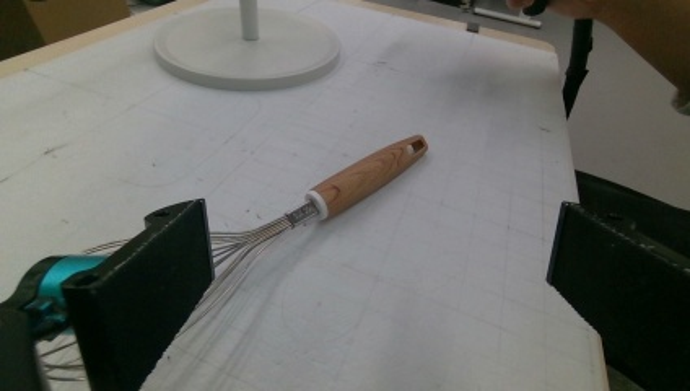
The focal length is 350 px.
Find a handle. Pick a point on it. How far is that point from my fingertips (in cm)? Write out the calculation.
Where the fingertips would meet: at (375, 219), depth ≈ 11.4 cm
Handle: at (366, 175), depth ≈ 24.4 cm
Ahead = object depth - fingertip depth = 24.4 - 11.4 = 13.0 cm
Right of the fingertips ≈ 0.5 cm
Down from the fingertips ≈ -2.2 cm
Straight-line distance = √(ahead² + right² + down²) = √(13.0² + 0.5² + (-2.2)²) = 13.2 cm
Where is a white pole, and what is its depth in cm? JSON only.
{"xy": [253, 20], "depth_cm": 39.5}
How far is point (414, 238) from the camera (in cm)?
23.2
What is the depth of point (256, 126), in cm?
30.6
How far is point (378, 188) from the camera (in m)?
0.255
